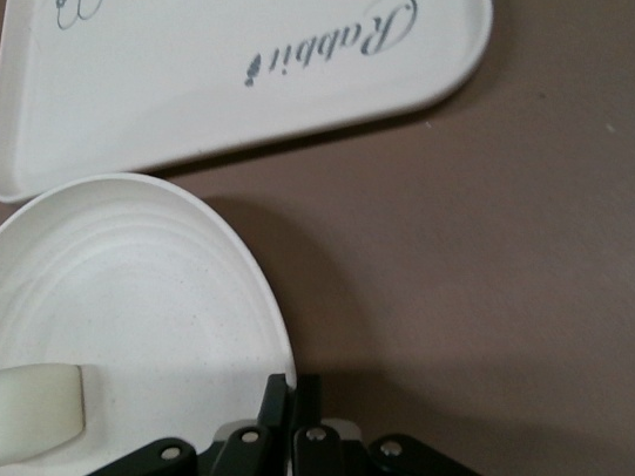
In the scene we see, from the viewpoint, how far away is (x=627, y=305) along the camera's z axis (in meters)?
0.144

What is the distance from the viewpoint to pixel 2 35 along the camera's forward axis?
308 mm

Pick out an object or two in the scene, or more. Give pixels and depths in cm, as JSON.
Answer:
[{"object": "bun", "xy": [11, 410], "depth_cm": 18.1}]

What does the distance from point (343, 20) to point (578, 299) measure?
15.3cm

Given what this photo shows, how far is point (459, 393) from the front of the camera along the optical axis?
0.524 feet

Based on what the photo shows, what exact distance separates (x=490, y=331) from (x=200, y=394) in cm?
11.7

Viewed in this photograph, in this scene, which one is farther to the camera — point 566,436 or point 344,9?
point 344,9

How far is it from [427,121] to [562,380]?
10.8cm

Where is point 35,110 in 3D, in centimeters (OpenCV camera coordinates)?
(-18.2, -8.3, 29.4)

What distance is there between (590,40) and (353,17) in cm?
9.8

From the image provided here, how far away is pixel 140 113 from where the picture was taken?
0.251 metres

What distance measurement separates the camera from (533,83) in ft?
0.556

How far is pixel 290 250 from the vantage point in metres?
0.199

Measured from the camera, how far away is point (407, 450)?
0.108 m

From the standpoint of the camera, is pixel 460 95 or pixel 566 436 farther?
pixel 460 95

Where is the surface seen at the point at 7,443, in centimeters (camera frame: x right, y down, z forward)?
(-12.1, 8.0, 17.8)

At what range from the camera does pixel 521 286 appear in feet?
0.518

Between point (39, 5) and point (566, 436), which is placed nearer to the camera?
point (566, 436)
